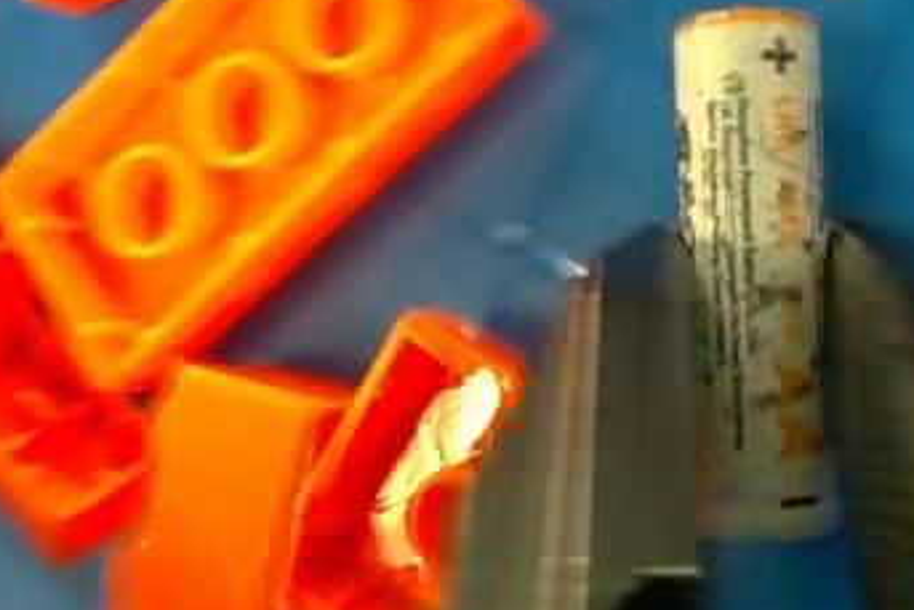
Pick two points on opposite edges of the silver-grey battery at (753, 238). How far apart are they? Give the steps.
Actual span ~ 4.8 cm
Opposite edges: (744, 8), (766, 537)
Span in pixels = sqrt((766 - 744)**2 + (537 - 8)**2) = 529 px
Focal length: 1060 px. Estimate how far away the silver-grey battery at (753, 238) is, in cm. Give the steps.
Depth = focal length * actual span / span in pixels = 1060 * 4.8 / 529 = 9.6 cm
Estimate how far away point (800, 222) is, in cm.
9.5
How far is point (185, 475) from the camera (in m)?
0.108
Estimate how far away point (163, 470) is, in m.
0.109
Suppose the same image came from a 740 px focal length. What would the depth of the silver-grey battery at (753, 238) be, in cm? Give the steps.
Depth = focal length * actual span / span in pixels = 740 * 4.8 / 529 = 6.7 cm
